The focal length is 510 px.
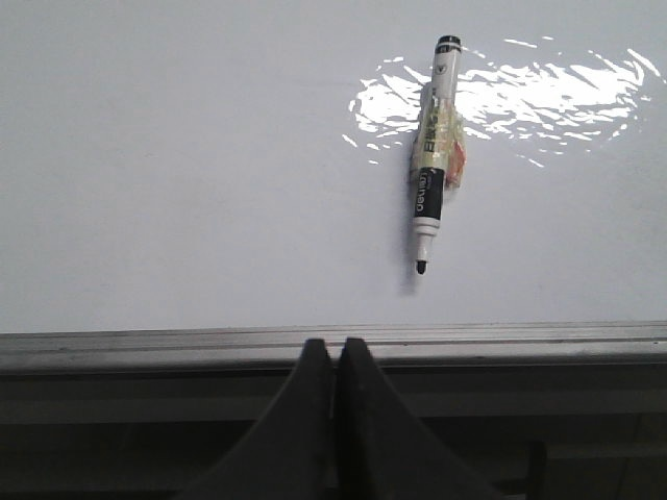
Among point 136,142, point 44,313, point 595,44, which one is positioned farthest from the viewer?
point 595,44

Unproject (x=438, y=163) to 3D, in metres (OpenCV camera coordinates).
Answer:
(0.055, -0.035, 0.274)

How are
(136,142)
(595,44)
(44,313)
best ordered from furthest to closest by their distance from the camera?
(595,44) → (136,142) → (44,313)

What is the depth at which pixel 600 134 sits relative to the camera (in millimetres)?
310

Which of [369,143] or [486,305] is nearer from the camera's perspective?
[486,305]

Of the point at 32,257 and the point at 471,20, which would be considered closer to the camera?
the point at 32,257

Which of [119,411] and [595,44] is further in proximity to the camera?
[595,44]

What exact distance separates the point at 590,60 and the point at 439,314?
185mm

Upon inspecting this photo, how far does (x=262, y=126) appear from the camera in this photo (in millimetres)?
306

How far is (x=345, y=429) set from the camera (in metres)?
0.088

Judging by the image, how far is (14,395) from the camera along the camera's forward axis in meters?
0.288

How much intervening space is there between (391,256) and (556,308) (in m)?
0.094

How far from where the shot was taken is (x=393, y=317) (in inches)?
11.07

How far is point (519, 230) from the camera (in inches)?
11.59

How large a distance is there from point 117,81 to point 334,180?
144mm

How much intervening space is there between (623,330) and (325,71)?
0.224 m

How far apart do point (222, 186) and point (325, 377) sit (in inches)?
8.64

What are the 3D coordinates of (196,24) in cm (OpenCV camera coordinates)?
(-8.5, -12.7, 32.0)

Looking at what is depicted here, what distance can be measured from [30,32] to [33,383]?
208 mm

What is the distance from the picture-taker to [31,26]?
1.039 feet

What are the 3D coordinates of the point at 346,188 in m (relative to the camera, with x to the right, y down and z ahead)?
(0.007, -0.024, 0.298)

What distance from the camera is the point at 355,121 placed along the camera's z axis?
1.009ft

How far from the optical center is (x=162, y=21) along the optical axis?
32.0 cm
